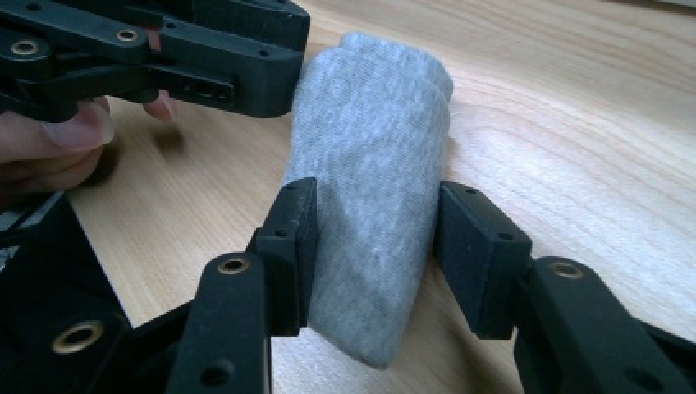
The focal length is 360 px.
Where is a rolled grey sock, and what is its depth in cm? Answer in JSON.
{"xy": [370, 189], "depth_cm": 8.5}
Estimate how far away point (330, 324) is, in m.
0.083
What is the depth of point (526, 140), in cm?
11.9
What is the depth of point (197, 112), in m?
0.182
